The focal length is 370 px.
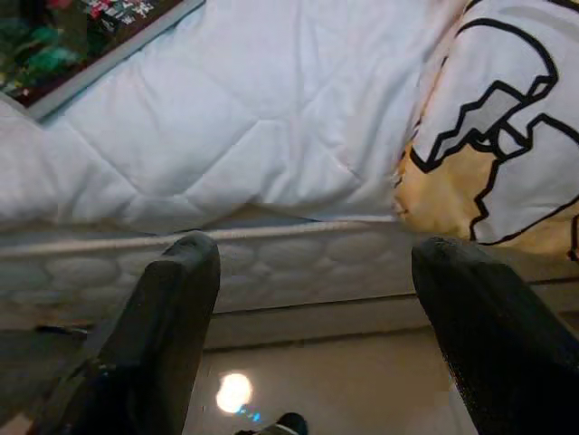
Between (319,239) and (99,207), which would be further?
(319,239)

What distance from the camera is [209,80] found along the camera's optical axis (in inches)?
12.00

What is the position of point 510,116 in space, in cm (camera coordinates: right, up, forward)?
(17.6, 7.8, 29.1)

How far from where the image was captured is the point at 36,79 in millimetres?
287

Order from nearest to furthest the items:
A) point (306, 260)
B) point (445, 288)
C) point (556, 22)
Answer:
1. point (445, 288)
2. point (556, 22)
3. point (306, 260)

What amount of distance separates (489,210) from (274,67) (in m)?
0.225

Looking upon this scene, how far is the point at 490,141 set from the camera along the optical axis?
296 mm

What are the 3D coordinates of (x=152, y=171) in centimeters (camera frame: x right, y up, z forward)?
(-11.0, 3.5, 29.6)

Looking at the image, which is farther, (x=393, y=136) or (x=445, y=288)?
(x=393, y=136)

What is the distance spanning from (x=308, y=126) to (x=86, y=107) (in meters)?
0.179

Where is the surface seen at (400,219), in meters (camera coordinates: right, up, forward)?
(0.102, -0.004, 0.339)

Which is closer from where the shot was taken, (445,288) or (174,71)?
(445,288)

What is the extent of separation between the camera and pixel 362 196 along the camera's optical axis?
12.77 inches

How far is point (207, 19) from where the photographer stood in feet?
1.075

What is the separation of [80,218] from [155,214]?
62mm

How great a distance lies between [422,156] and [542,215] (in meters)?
0.142

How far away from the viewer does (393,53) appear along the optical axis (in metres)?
0.314

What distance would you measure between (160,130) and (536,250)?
0.372m

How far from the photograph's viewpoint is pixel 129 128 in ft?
0.964

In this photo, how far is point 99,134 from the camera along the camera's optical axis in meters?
0.293

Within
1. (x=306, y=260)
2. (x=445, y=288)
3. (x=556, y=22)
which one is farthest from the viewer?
(x=306, y=260)

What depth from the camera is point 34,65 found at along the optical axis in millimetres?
292

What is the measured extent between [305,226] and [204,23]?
204 mm
